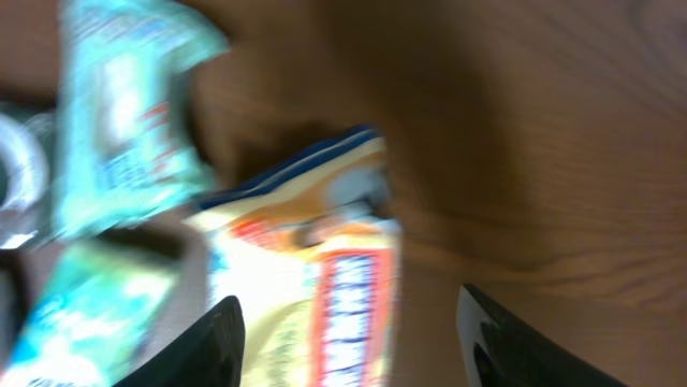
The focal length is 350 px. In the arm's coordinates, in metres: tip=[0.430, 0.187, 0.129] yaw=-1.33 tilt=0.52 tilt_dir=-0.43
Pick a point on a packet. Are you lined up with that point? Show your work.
Packet: pixel (302, 230)
Going straight down, the gripper lands at: (283, 255)
Gap right in the picture ≈ 0.009 m
Gap up in the picture ≈ 0.012 m
Picture right, in the arm's axes = (cos(yaw), sin(yaw)) = (cos(-1.33), sin(-1.33)) = (0.238, -0.971)
Picture up, in the arm's axes = (-sin(yaw), cos(yaw)) = (0.971, 0.238)
Move = gap right × picture right + gap up × picture up = 0.009 × (0.238, -0.971) + 0.012 × (0.971, 0.238) = (0.014, -0.006) m
Goal = tip + move = (0.430, 0.187) + (0.014, -0.006) = (0.444, 0.181) m
Length of the move = √(0.014² + (-0.006)²) = 0.015 m
Lined up (within 0.02 m)? 0.015 < 0.02, so yes
